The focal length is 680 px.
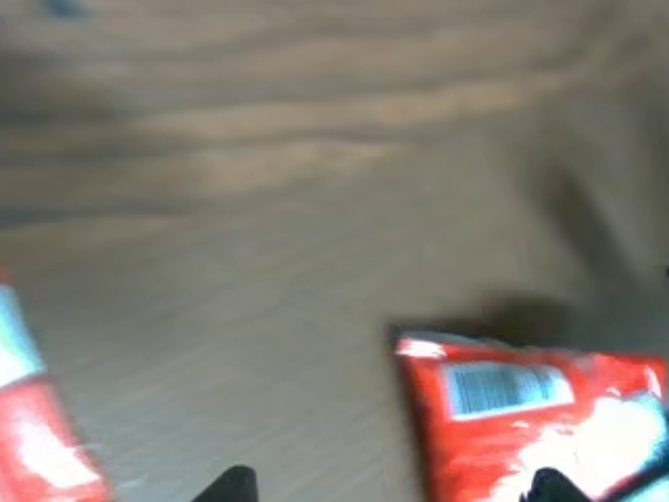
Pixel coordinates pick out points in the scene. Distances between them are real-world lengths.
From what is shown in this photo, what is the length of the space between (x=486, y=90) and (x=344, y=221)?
109 mm

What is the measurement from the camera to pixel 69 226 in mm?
208

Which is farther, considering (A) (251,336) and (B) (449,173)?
(B) (449,173)

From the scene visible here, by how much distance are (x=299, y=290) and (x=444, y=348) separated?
0.205 feet

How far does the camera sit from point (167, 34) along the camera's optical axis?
237 mm

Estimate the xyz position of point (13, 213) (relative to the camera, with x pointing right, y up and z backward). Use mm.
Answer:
(-92, 11, -201)

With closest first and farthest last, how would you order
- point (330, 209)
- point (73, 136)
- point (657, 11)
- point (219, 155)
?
point (73, 136) → point (219, 155) → point (330, 209) → point (657, 11)

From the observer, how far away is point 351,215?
0.263 metres

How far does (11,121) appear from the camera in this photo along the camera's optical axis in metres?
0.206

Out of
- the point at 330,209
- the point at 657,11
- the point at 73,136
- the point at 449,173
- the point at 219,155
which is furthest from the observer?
the point at 657,11

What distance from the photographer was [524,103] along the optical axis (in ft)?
1.086

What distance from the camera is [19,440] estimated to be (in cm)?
18.2

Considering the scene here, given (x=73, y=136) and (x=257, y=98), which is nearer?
(x=73, y=136)

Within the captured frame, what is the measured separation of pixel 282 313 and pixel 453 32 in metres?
0.162

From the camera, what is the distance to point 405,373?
0.862ft

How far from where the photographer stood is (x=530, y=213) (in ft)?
1.042

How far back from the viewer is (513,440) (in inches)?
9.74

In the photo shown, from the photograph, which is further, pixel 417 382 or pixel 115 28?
pixel 417 382

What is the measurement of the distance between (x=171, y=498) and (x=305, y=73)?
0.159 metres

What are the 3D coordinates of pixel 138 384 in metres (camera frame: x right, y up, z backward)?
(-0.059, -0.041, -0.210)

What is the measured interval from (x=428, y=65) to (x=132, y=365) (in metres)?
0.180

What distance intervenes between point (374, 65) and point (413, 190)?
0.179ft

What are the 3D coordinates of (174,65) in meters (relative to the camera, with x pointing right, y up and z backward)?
(-0.054, 0.063, -0.236)
